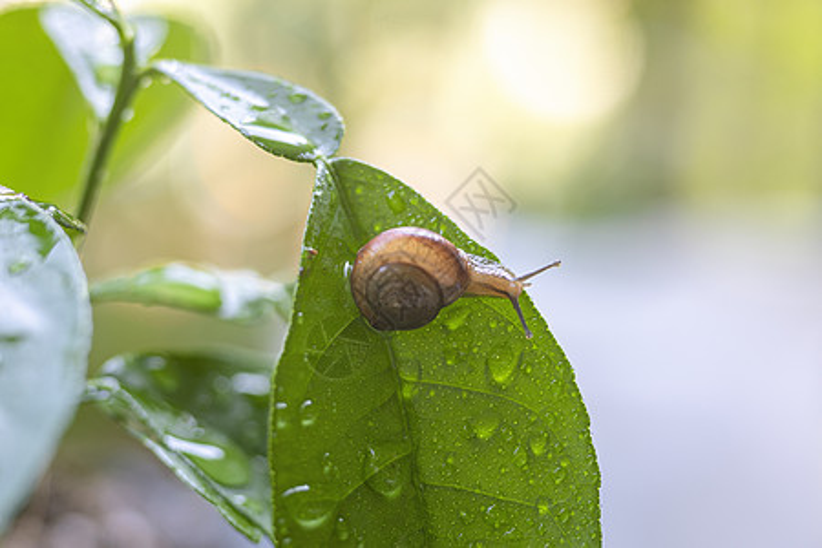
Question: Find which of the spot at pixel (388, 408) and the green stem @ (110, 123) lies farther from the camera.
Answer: The green stem @ (110, 123) is further.

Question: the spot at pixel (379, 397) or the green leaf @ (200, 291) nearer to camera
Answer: The spot at pixel (379, 397) is closer.

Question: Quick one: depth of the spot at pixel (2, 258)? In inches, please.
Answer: About 3.8 in.

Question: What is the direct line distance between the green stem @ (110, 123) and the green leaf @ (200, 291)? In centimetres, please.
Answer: Just about 2.4 cm.

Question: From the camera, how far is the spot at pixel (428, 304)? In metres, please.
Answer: Approximately 0.116 m.

